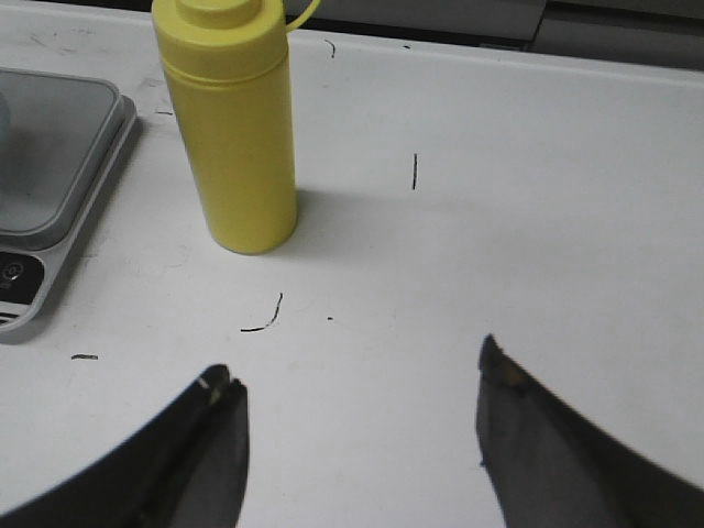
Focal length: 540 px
Find the depth of the bottle located at (x=229, y=132).
[a] 569 mm
[b] 399 mm
[c] 280 mm
Answer: [c]
Is the point at (x=248, y=56) nearer than 190 mm to the camera or not?
[a] No
[b] Yes
Answer: [a]
How far is the point at (x=218, y=393) from me, looking through this camera?
[a] 195 mm
[b] 394 mm
[c] 96 mm
[d] 797 mm
Answer: [c]
So how far away from us is the point at (x=243, y=182) in this picture?
[a] 313 mm
[b] 438 mm
Answer: [a]
Distance from the bottle located at (x=229, y=132) to the point at (x=218, y=393)?
[a] 206 mm
[b] 678 mm
[c] 374 mm
Answer: [a]
What distance is the point at (x=381, y=377) from the camera at?
[a] 226 mm
[b] 477 mm
[c] 156 mm
[d] 329 mm
Answer: [d]
Distance of the point at (x=510, y=86) from the lens?
[a] 281 mm
[b] 851 mm
[c] 489 mm
Answer: [c]
